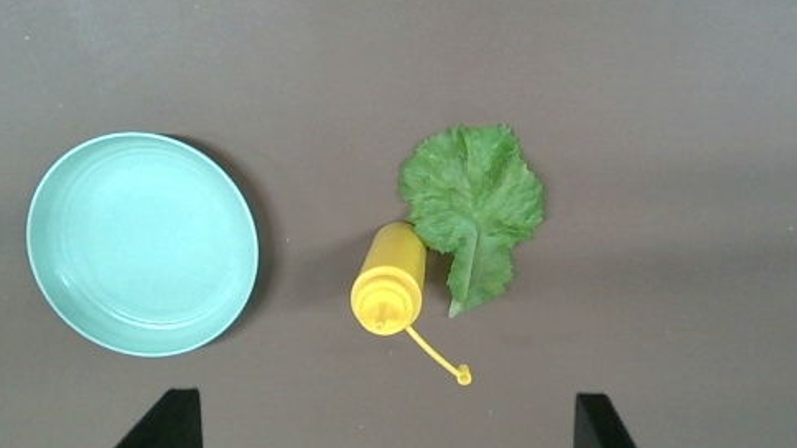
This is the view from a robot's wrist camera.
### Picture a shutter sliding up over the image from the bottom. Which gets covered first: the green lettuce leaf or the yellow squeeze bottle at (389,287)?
The yellow squeeze bottle.

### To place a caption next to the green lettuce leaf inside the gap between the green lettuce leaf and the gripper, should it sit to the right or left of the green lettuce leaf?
Left.

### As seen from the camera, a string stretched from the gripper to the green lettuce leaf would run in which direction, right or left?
Right.

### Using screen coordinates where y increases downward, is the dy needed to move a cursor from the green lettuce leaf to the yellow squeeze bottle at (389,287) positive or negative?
Positive.

